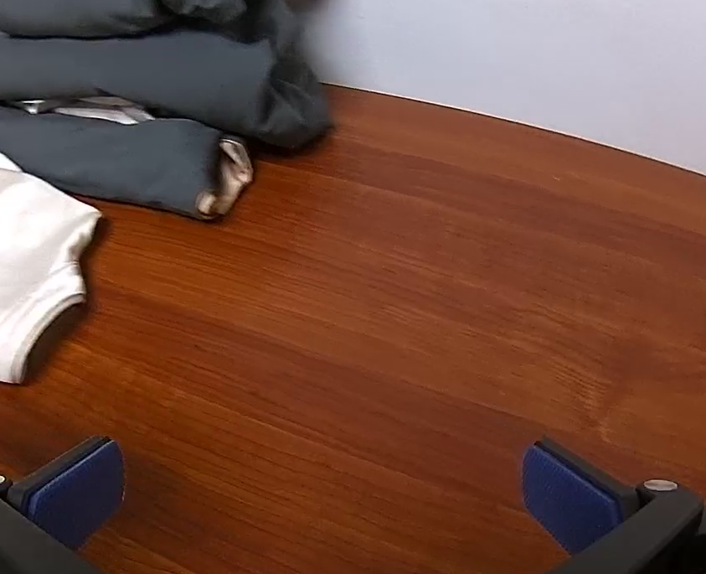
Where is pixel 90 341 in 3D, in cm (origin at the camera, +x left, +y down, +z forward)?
(18.0, 3.7, 40.3)

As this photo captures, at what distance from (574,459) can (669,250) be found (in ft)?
1.40

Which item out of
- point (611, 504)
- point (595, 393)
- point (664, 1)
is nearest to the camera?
point (611, 504)

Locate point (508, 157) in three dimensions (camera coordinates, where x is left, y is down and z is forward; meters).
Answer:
(-0.147, -0.121, 0.567)

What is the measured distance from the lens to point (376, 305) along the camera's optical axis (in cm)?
43.0

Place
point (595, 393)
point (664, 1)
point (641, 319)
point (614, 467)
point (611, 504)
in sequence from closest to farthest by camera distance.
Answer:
point (611, 504), point (614, 467), point (595, 393), point (641, 319), point (664, 1)

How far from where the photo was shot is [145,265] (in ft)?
1.50

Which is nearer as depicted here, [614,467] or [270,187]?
[614,467]

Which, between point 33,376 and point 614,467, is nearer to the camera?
point 614,467

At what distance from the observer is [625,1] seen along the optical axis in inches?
19.13

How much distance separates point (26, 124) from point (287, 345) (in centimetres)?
36.6

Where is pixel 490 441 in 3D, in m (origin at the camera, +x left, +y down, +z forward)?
(-0.080, 0.089, 0.350)

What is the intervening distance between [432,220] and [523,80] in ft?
0.67

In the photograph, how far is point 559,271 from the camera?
17.91 inches

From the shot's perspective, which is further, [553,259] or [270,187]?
[270,187]

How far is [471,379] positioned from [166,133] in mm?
313

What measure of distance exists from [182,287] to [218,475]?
0.16 meters

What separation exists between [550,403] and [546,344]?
0.05 m

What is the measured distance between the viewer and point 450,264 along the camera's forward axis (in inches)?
18.07

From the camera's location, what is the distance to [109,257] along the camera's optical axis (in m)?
0.47

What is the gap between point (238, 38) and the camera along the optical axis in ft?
1.63

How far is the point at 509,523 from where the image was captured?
0.31 metres

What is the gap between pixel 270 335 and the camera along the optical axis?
16.08 inches
